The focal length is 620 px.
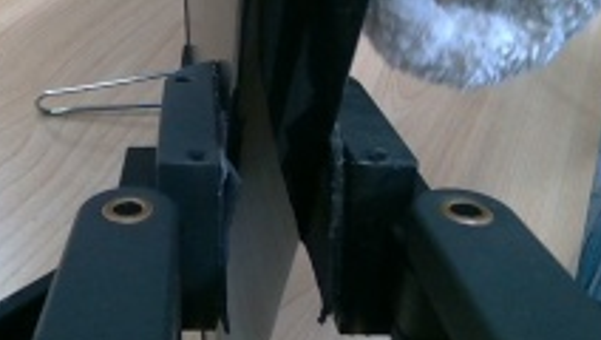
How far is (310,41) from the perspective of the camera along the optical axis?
0.234 feet

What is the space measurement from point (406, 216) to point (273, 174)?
0.018m

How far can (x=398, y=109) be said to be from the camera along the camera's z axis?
381mm

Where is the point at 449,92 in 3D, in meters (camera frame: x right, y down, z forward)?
(0.093, -0.051, 0.412)

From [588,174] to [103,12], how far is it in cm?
31.8

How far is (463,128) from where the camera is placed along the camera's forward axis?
1.306 ft

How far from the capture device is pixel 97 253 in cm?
6.6

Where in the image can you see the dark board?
(304, 52)

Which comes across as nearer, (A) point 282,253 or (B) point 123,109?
(A) point 282,253

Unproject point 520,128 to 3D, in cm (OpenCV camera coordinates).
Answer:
(13.9, -2.8, 42.4)

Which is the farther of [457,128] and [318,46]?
[457,128]

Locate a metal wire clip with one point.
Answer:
(100, 97)

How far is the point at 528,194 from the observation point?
389 mm

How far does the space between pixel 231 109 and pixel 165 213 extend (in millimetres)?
21

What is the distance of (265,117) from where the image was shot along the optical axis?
0.265ft

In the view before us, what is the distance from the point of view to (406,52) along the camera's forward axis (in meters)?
0.125

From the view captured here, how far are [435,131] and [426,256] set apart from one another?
318 mm

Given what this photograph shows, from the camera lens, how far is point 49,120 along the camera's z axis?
0.268 metres

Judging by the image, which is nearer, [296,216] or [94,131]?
[296,216]
